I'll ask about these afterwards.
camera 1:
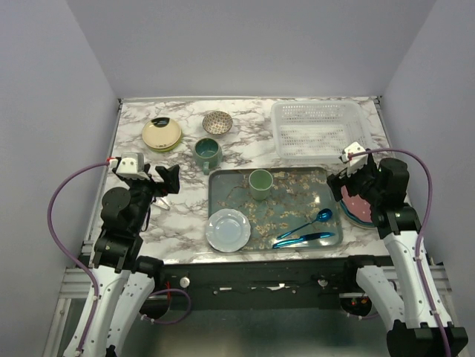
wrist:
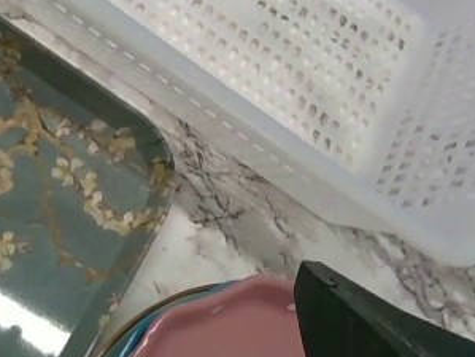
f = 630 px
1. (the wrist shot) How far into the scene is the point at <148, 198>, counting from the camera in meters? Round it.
0.36 m from the camera.
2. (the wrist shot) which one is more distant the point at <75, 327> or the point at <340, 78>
My answer is the point at <340, 78>.
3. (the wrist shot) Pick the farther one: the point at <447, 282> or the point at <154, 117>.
the point at <447, 282>
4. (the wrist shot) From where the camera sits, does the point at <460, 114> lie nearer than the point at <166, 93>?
no
